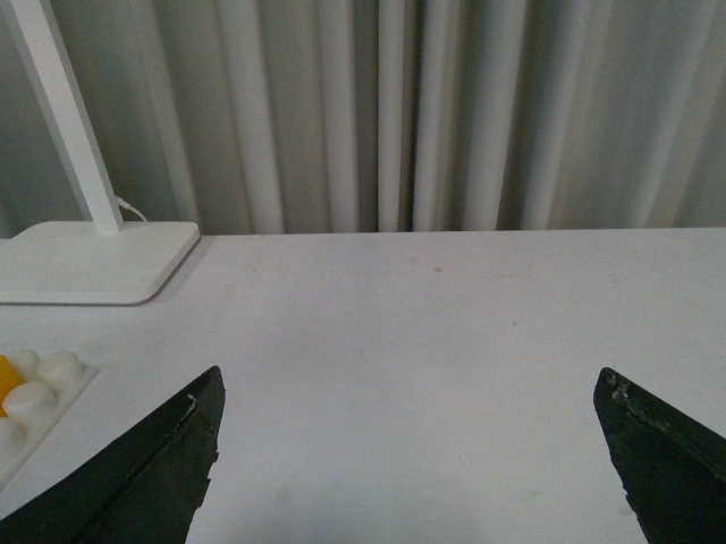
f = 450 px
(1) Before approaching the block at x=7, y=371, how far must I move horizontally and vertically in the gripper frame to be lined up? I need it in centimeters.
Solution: Left: 26.3 centimeters, down: 14.8 centimeters
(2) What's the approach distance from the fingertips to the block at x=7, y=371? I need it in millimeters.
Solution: 166 millimeters
